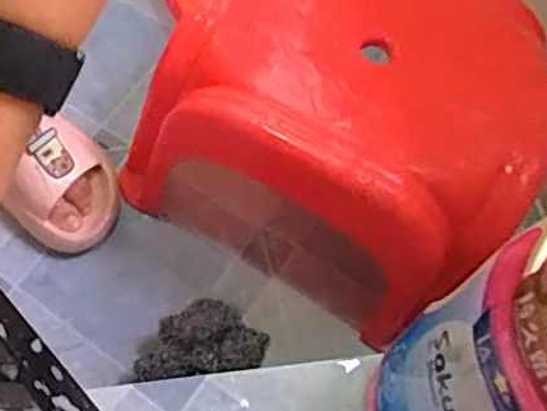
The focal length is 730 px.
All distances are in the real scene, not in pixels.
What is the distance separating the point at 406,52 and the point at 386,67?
0.019 m

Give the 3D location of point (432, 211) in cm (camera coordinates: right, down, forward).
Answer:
(11.4, 0.4, 62.1)

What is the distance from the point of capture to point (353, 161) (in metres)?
0.632

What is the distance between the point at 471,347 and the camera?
0.434 meters

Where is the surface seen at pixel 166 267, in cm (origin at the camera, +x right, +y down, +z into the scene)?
(-11.5, 6.5, 77.4)

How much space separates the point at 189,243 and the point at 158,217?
4.5 cm

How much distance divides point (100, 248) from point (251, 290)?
0.164 meters

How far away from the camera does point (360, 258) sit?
32.14 inches

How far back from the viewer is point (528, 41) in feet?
2.318

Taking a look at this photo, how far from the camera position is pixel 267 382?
1.889ft

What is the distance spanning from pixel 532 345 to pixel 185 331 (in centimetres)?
38.8

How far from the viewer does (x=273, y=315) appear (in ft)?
2.570

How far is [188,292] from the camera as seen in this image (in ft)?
2.523

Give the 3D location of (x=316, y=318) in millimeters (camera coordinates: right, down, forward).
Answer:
(36, 115, 785)

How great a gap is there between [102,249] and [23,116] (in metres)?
0.529

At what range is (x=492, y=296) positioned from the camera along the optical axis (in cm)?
42.3

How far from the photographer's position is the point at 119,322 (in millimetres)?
735
